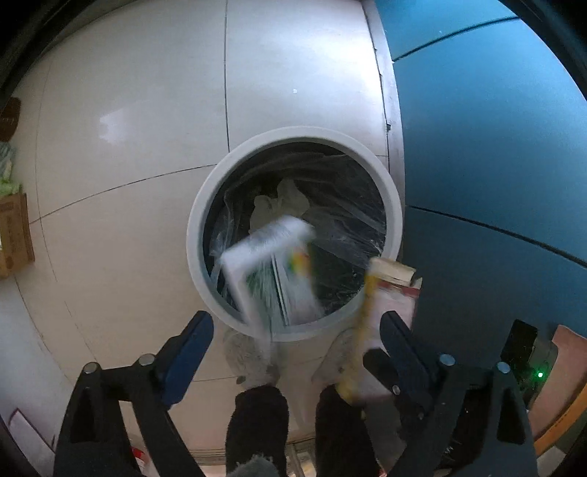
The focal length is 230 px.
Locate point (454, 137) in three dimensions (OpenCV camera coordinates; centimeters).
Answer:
(25.9, -18.6, 26.8)

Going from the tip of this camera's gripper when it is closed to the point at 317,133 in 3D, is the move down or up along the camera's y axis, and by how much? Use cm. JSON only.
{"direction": "up", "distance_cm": 15.3}

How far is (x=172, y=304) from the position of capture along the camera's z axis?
1.567ft

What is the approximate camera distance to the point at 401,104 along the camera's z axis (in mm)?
357

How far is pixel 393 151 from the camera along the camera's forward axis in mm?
467

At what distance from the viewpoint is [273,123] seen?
42.0 centimetres

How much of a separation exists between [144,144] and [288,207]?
34.6 centimetres

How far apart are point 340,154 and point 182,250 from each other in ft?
1.264

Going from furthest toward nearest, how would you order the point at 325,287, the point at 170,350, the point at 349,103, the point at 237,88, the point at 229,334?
the point at 229,334, the point at 349,103, the point at 237,88, the point at 325,287, the point at 170,350

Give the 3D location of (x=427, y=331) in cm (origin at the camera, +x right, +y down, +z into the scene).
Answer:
(28.7, 17.8, 40.9)

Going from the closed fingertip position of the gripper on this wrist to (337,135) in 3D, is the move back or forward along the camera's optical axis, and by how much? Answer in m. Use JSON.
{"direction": "forward", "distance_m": 0.080}

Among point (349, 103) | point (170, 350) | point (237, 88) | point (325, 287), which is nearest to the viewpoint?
point (170, 350)

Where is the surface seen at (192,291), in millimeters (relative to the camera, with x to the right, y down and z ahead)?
(-246, 98, 484)

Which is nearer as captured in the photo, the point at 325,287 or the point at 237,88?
the point at 325,287

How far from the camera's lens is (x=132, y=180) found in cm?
37.2

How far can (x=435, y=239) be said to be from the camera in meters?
0.367

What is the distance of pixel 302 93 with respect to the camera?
41.1cm

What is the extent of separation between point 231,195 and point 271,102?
273 millimetres

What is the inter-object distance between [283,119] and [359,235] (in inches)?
11.93

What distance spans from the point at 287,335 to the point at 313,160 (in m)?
0.224

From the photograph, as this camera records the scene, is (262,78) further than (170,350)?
Yes

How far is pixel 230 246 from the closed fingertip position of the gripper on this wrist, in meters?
0.157

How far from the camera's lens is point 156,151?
0.371 meters

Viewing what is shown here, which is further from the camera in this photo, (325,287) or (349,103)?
(349,103)

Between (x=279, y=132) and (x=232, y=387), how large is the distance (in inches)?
27.84

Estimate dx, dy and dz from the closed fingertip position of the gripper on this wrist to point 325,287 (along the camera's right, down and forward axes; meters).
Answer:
(0.043, 0.020, 0.200)

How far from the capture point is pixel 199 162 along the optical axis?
16.04 inches
